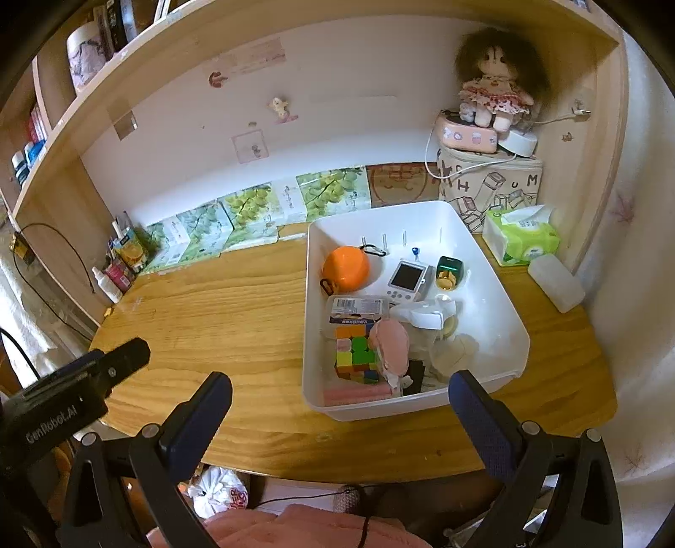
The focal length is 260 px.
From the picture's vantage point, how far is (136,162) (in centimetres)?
46.1

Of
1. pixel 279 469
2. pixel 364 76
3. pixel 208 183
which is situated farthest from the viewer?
pixel 208 183

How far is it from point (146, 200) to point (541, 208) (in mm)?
919

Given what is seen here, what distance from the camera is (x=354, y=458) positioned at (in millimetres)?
250

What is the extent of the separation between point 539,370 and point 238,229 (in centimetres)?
69.2

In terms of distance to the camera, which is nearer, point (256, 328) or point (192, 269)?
point (256, 328)

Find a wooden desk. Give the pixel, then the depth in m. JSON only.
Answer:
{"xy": [236, 320], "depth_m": 0.418}

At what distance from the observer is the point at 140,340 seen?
0.428 feet

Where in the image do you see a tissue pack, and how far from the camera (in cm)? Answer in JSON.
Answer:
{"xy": [525, 238], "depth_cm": 33.3}

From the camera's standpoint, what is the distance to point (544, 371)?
0.842 ft

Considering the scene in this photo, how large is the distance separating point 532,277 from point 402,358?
0.287 m

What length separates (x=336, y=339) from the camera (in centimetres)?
30.9

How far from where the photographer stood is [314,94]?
383 mm

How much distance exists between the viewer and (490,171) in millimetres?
342

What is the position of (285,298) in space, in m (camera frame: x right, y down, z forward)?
(-0.092, 0.003, 0.429)

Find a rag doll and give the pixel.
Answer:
(495, 90)

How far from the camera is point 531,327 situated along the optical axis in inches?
11.87

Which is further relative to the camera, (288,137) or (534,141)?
(288,137)

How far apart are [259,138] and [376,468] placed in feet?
1.963

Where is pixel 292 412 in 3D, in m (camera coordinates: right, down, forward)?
(-0.059, 0.144, 0.300)
